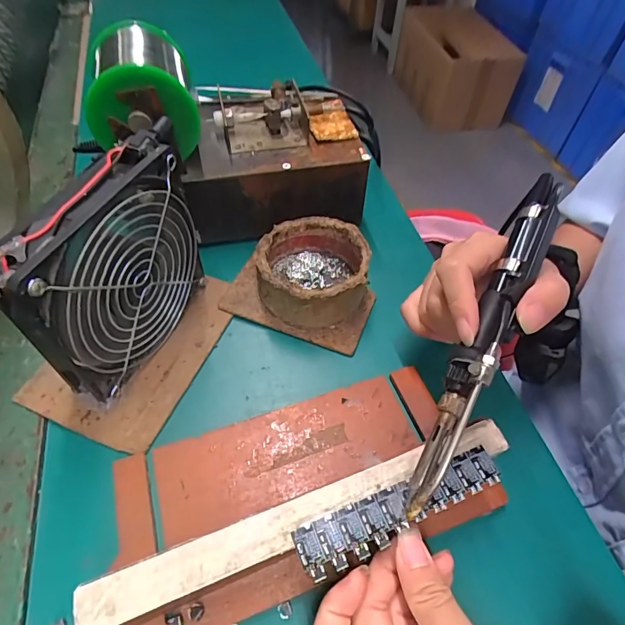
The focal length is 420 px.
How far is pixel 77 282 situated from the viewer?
206 millimetres

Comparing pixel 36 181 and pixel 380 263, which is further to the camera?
pixel 36 181

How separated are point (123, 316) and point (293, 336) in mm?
117

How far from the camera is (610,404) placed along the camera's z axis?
0.808 feet

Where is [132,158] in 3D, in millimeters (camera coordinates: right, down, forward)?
(-102, -87, 239)

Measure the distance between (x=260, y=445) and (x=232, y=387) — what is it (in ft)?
0.159

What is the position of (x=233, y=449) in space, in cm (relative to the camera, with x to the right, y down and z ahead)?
(-4.8, 8.4, 25.4)

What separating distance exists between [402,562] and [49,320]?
200 millimetres

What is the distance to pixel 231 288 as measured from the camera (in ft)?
1.086

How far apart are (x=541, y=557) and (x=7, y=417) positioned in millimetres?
329

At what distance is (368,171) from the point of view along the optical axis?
1.120 feet

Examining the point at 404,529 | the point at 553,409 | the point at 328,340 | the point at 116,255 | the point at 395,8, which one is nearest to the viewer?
the point at 404,529

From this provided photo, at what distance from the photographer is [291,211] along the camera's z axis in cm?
35.5

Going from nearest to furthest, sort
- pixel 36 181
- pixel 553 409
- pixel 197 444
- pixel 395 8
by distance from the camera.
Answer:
pixel 197 444
pixel 553 409
pixel 36 181
pixel 395 8

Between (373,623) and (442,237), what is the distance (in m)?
0.580

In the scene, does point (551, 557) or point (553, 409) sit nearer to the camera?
point (551, 557)

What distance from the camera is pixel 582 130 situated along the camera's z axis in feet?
5.547

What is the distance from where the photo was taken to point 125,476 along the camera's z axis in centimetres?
24.3

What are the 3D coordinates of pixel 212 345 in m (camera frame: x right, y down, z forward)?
(-0.073, 0.024, 0.306)

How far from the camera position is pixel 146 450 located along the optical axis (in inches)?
10.09

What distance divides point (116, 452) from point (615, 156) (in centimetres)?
43.2

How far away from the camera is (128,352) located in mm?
266

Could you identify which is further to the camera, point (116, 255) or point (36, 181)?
point (36, 181)
